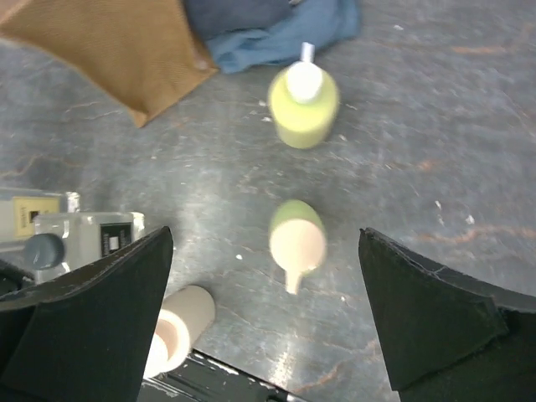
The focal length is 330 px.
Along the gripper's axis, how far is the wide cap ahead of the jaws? around 7.3 centimetres
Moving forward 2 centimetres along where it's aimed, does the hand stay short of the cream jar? yes
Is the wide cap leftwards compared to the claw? no
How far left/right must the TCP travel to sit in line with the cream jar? left 9.6 centimetres
